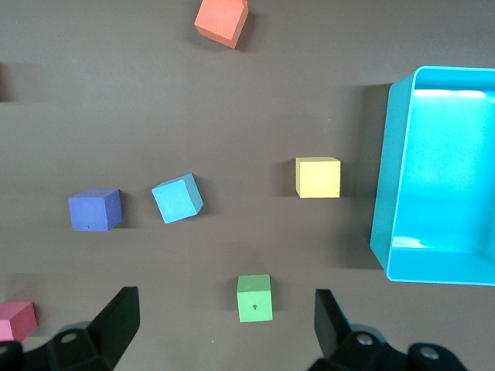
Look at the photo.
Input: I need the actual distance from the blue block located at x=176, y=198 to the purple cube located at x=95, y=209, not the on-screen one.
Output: ~14.1 cm.
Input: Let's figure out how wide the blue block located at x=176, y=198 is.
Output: ~7.4 cm.
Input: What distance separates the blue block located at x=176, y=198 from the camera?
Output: ~49.4 cm.
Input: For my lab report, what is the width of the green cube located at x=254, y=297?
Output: ~6.2 cm.
